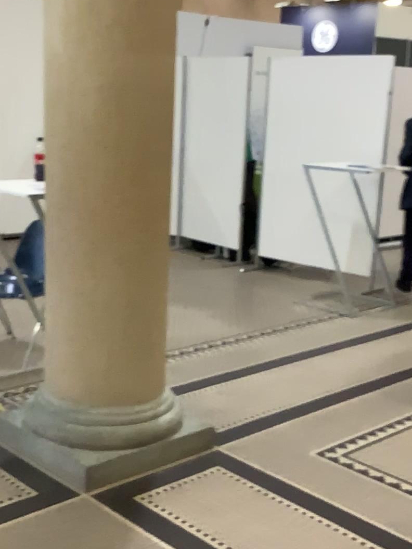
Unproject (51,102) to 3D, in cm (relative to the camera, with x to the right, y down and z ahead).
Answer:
(-60, -67, 327)

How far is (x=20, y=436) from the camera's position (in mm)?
3570

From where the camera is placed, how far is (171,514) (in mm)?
3185

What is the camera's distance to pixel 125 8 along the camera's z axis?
10.5 ft

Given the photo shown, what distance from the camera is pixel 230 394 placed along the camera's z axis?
444cm

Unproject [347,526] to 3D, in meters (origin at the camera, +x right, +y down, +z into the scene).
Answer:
(0.54, 0.96, 3.16)

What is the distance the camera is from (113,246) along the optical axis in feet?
11.1

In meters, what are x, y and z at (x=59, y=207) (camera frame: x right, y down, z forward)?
(-0.59, -0.27, 3.37)

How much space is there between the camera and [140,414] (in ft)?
11.8

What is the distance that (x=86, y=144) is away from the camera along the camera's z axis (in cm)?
328

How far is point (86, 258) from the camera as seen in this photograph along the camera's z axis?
3377mm

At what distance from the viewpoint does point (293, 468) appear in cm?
364
